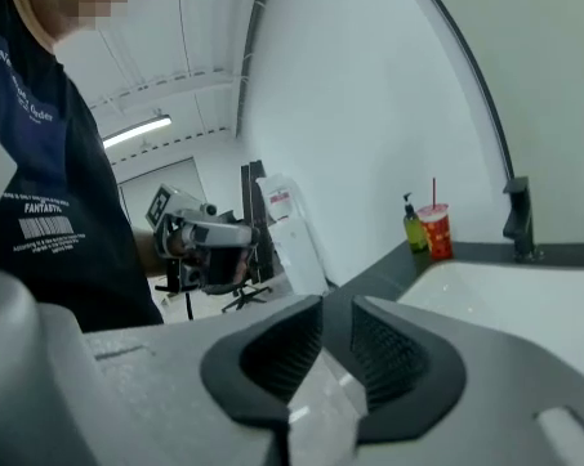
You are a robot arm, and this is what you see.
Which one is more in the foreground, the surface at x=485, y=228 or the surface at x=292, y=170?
the surface at x=485, y=228
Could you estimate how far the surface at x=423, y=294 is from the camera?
14.2 in
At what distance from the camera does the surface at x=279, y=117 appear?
61.6 in
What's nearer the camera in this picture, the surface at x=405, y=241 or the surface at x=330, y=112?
the surface at x=405, y=241
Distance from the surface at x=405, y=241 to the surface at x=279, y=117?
59.8 in
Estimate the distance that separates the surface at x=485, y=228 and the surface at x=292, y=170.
62.2 in
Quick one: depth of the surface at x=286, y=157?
69.4 in
